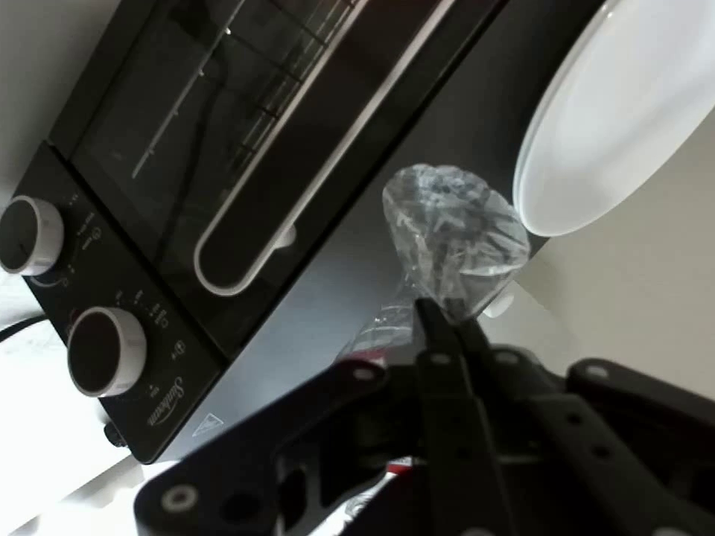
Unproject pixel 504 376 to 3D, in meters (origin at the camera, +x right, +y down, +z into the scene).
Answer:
(0.032, 0.024, 0.121)

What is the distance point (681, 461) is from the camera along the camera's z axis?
10.6 centimetres

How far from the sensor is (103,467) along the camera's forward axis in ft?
2.04

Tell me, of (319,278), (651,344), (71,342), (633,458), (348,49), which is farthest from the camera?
(651,344)

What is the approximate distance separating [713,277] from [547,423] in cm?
87.1

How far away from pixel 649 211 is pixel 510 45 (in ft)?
2.65

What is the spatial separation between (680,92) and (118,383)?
322 millimetres

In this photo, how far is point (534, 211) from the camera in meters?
0.27

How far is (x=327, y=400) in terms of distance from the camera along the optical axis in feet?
0.36

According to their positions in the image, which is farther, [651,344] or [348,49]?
[651,344]

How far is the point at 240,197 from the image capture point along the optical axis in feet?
0.62

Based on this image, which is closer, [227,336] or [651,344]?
[227,336]

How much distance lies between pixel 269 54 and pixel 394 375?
186mm

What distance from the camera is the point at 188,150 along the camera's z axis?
268 mm

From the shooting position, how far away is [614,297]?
88.6 cm

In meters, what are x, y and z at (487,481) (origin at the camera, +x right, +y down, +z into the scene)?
(0.019, 0.031, 0.080)

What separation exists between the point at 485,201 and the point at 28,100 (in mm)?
289

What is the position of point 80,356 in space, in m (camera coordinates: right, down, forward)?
(-0.131, 0.042, 0.256)

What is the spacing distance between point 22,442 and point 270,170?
48.1 centimetres

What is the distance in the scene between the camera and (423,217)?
16.7 cm

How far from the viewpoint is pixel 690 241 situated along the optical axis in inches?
33.48

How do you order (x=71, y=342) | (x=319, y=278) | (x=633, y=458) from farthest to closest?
(x=71, y=342) → (x=319, y=278) → (x=633, y=458)

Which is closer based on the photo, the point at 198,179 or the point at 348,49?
the point at 348,49
